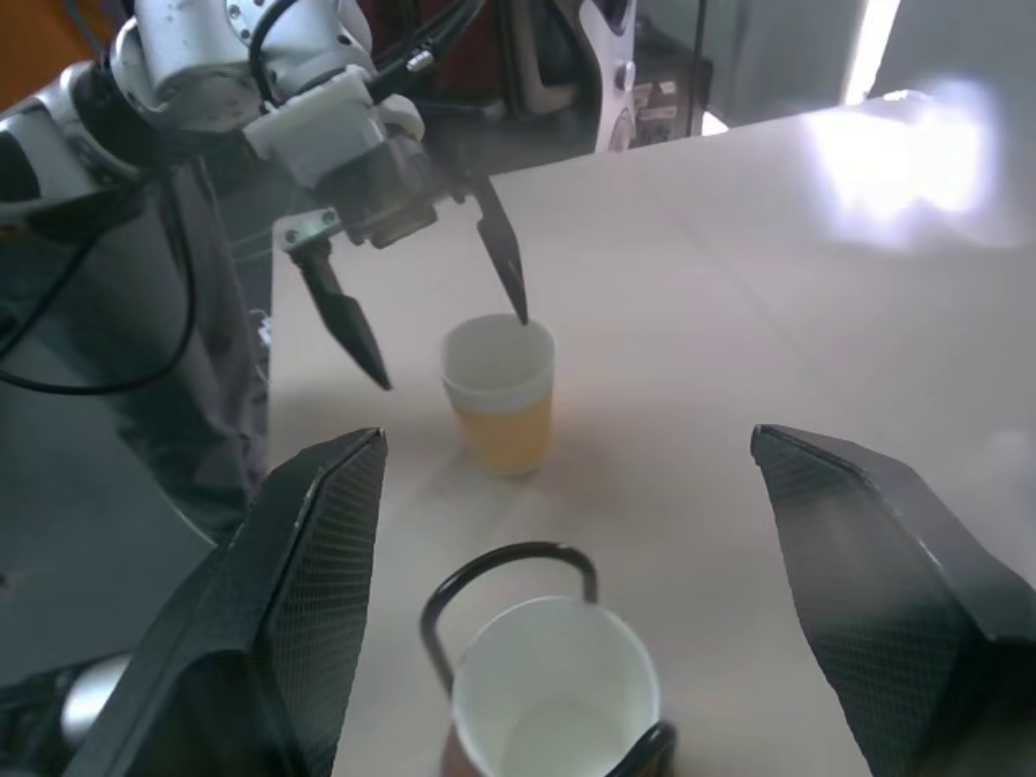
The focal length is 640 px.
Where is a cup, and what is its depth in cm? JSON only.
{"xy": [497, 360], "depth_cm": 37.9}
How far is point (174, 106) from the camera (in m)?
0.293
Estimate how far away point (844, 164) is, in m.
0.663
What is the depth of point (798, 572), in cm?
9.0
